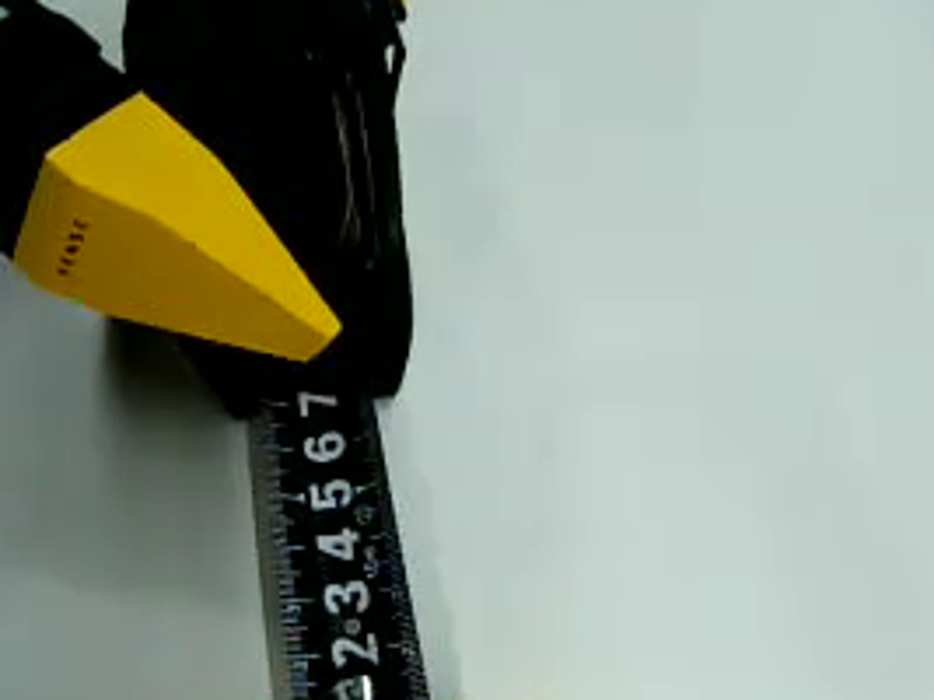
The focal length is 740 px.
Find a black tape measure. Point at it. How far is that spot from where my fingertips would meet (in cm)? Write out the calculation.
Where the fingertips would meet: at (393, 681), depth ≈ 12.5 cm
Black tape measure: at (344, 621), depth ≈ 11.4 cm
Forward = object depth − fingertip depth = 11.4 − 12.5 = -1.1 cm
Right of the fingertips ≈ -0.8 cm
Down from the fingertips ≈ -1.7 cm
Straight-line distance = √(forward² + right² + down²) = √((-1.1)² + (-0.8)² + (-1.7)²) = 2.2 cm
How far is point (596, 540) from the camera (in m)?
0.145
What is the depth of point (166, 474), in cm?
15.8
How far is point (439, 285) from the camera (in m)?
0.180
